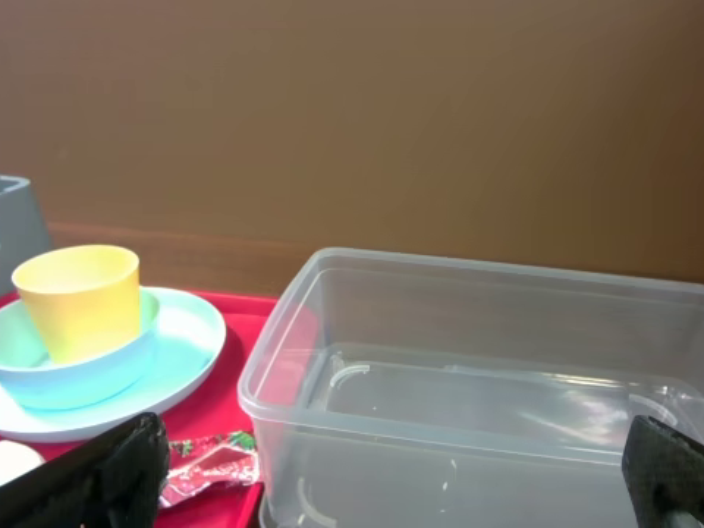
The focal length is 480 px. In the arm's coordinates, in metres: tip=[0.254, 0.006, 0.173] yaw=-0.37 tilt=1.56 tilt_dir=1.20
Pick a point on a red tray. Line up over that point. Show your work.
Red tray: at (206, 415)
Spot straight below the gripper: below the image
Gap right in the image ≈ -0.123 m
Gap up in the image ≈ 0.185 m
Image right, in the arm's axes = (cos(yaw), sin(yaw)) = (cos(-0.37), sin(-0.37)) = (0.932, -0.362)
Image up, in the arm's axes = (-sin(yaw), cos(yaw)) = (0.362, 0.932)
Move = gap right · image right + gap up · image up = -0.123 · (0.932, -0.362) + 0.185 · (0.362, 0.932) = (-0.048, 0.217) m
Target = tip + move = (0.254, 0.006) + (-0.048, 0.217) = (0.206, 0.223) m
Distance to move = √((-0.048)² + 0.217²) = 0.222 m
Lined up before moving (within 0.02 m)? 0.222 ≥ 0.02, so no
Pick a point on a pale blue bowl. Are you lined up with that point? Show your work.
Pale blue bowl: at (53, 387)
Spot straight below the gripper: below the image
Gap right in the image ≈ -0.210 m
Gap up in the image ≈ 0.166 m
Image right, in the arm's axes = (cos(yaw), sin(yaw)) = (cos(-0.37), sin(-0.37)) = (0.932, -0.362)
Image up, in the arm's axes = (-sin(yaw), cos(yaw)) = (0.362, 0.932)
Move = gap right · image right + gap up · image up = -0.210 · (0.932, -0.362) + 0.166 · (0.362, 0.932) = (-0.136, 0.231) m
Target = tip + move = (0.254, 0.006) + (-0.136, 0.231) = (0.118, 0.237) m
Distance to move = √((-0.136)² + 0.231²) = 0.268 m
Lined up (within 0.02 m)? 0.268 ≥ 0.02, so no
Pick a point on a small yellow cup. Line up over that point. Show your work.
Small yellow cup: at (72, 327)
Spot straight below the gripper: below the image
Gap right in the image ≈ -0.213 m
Gap up in the image ≈ 0.198 m
Image right, in the arm's axes = (cos(yaw), sin(yaw)) = (cos(-0.37), sin(-0.37)) = (0.932, -0.362)
Image up, in the arm's axes = (-sin(yaw), cos(yaw)) = (0.362, 0.932)
Move = gap right · image right + gap up · image up = -0.213 · (0.932, -0.362) + 0.198 · (0.362, 0.932) = (-0.127, 0.262) m
Target = tip + move = (0.254, 0.006) + (-0.127, 0.262) = (0.127, 0.268) m
Distance to move = √((-0.127)² + 0.262²) = 0.291 m
Lined up before moving (within 0.02 m)? 0.291 ≥ 0.02, so no
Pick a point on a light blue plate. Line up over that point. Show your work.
Light blue plate: at (189, 329)
Spot straight below the gripper: below the image
Gap right in the image ≈ -0.171 m
Gap up in the image ≈ 0.280 m
Image right, in the arm's axes = (cos(yaw), sin(yaw)) = (cos(-0.37), sin(-0.37)) = (0.932, -0.362)
Image up, in the arm's axes = (-sin(yaw), cos(yaw)) = (0.362, 0.932)
Move = gap right · image right + gap up · image up = -0.171 · (0.932, -0.362) + 0.280 · (0.362, 0.932) = (-0.058, 0.323) m
Target = tip + move = (0.254, 0.006) + (-0.058, 0.323) = (0.196, 0.329) m
Distance to move = √((-0.058)² + 0.323²) = 0.328 m
Lined up before moving (within 0.02 m)? 0.328 ≥ 0.02, so no
